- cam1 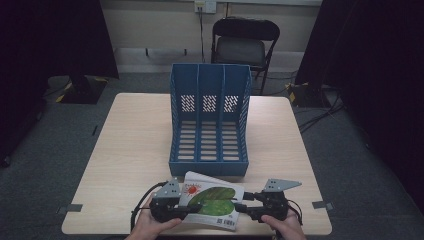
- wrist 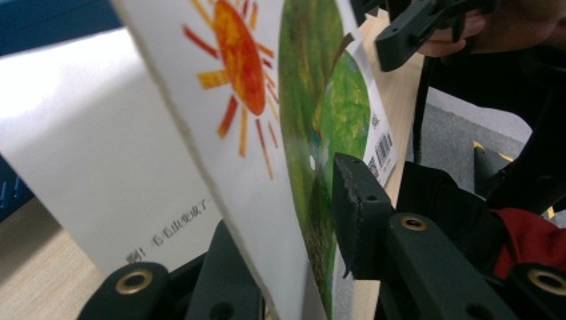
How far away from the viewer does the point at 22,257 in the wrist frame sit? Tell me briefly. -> The depth is 134 millimeters.
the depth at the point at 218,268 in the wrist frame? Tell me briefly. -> About 60 millimeters.
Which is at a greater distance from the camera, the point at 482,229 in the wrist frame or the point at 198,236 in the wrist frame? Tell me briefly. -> That's the point at 482,229 in the wrist frame.
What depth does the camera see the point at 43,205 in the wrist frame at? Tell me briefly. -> Depth: 149 millimeters.
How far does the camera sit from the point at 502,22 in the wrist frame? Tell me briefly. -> Roughly 233 millimeters from the viewpoint.
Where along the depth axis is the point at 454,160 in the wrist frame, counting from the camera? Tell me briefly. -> The depth is 1543 millimeters.
